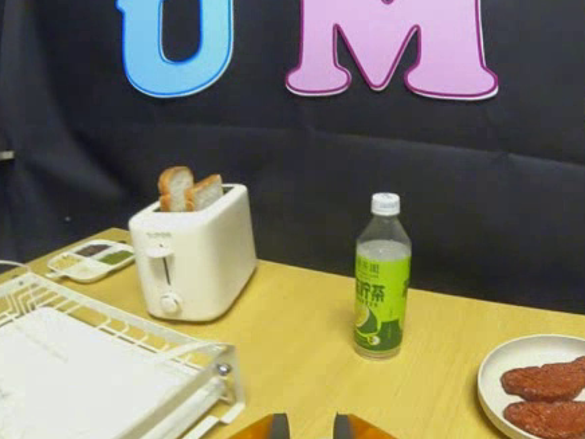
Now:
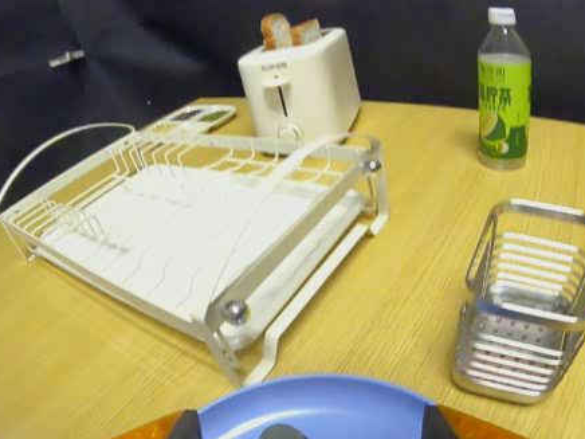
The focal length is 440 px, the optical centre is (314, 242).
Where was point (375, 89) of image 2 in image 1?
[273, 248]
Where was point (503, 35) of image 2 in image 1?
[385, 225]
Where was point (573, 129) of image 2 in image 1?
[461, 306]
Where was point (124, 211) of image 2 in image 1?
[9, 352]
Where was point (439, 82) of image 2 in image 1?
[335, 246]
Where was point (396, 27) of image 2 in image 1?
[302, 182]
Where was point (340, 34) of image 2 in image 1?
[240, 192]
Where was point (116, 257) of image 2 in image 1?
out of view
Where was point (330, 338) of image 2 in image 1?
out of view
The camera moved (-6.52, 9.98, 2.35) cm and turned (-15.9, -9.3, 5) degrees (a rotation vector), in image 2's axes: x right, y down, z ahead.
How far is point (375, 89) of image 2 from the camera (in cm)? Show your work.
Same point in image 1: (273, 248)
Lens distortion: too large to triangulate
Estimated depth ≈ 76.4 cm
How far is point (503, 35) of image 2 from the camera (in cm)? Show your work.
Same point in image 1: (385, 225)
Lens distortion: too large to triangulate
Estimated depth ≈ 38.4 cm
